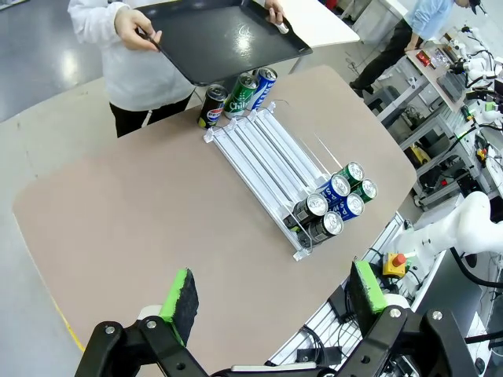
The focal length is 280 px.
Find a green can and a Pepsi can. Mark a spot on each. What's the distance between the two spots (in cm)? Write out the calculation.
Green can: pixel (247, 84), depth ≈ 65.2 cm
Pepsi can: pixel (350, 207), depth ≈ 59.5 cm
Offset in the image plane ≈ 36.9 cm
Depth offset = 65.2 - 59.5 = 5.7 cm
Distance = √(offset in the image plane² + depth offset²) = √(36.9² + 5.7²) = 37.3 cm
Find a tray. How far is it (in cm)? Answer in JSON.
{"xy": [215, 39], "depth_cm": 62.3}
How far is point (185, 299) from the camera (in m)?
0.123
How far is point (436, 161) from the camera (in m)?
1.993
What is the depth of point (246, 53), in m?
0.641
